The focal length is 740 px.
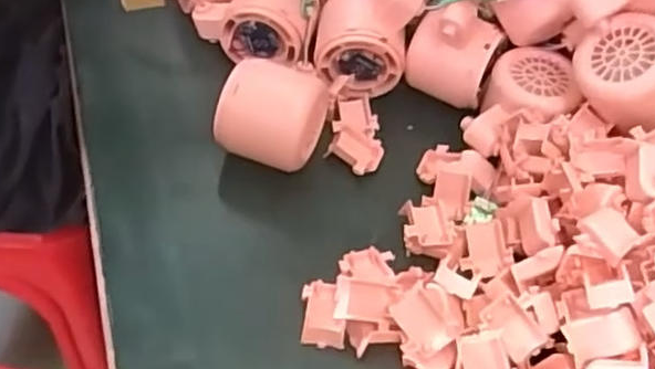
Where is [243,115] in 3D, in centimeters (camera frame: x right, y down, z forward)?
(-4.7, -4.1, 42.3)

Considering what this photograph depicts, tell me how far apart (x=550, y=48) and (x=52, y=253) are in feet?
1.91

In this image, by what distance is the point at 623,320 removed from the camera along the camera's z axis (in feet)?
1.17

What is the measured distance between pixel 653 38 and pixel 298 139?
204 mm

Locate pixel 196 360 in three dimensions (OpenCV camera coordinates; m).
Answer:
(-0.064, 0.084, 0.377)

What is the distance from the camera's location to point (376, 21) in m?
0.46

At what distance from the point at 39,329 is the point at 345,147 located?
0.88 meters

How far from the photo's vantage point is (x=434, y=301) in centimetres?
37.7

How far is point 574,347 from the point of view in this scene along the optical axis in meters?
0.36

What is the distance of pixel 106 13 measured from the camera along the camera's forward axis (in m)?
0.54

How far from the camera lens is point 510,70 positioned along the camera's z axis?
45.5cm

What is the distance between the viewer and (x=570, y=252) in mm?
375

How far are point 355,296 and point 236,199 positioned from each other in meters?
0.11

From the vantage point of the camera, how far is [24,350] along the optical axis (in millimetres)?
1176

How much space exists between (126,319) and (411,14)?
0.24 meters

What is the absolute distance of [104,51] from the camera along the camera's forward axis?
1.726 feet

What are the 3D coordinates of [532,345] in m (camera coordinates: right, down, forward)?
(0.099, 0.076, 0.367)
